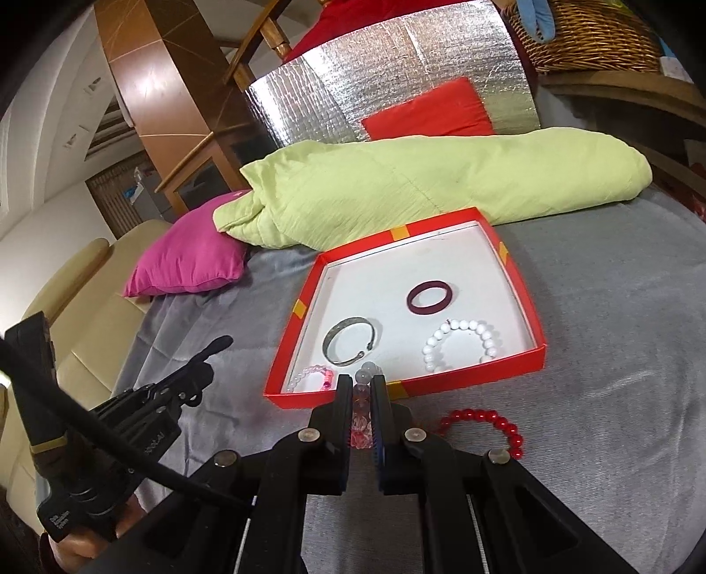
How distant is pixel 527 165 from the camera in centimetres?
29.8

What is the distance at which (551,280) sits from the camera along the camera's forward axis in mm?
236

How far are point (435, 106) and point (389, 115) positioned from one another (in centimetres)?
15.8

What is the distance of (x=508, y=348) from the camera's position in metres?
0.204

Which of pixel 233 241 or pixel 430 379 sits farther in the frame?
pixel 233 241

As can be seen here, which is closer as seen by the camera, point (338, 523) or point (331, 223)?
point (338, 523)

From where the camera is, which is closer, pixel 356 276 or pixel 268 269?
pixel 356 276

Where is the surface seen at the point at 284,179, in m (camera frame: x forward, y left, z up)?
(0.466, 0.141, 0.254)

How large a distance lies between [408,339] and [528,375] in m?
0.122

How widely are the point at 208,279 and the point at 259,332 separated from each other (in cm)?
26.7

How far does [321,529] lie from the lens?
15.8 centimetres

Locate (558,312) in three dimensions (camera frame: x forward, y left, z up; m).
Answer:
(0.205, -0.189, -0.002)

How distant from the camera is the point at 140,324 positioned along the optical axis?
0.578m

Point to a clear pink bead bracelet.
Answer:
[363,426]

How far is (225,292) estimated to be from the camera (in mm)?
632

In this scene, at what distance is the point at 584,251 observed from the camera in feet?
0.785

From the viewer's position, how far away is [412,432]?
7.4cm

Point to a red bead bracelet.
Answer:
(498, 422)

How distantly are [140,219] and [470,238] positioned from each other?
503.9 centimetres
